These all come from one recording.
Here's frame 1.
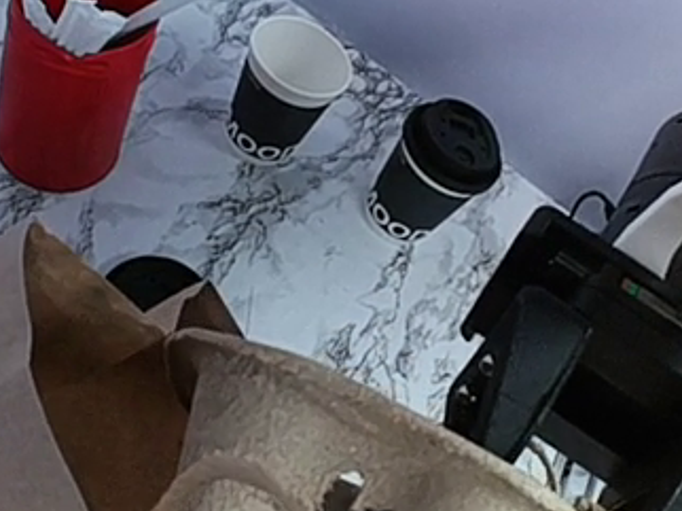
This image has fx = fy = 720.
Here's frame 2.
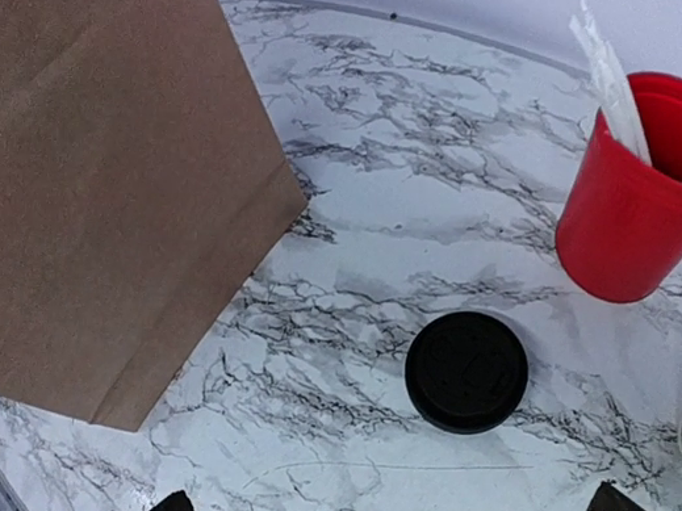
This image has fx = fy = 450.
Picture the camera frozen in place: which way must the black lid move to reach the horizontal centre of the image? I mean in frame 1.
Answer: left
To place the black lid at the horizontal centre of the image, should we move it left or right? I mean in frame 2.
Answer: left
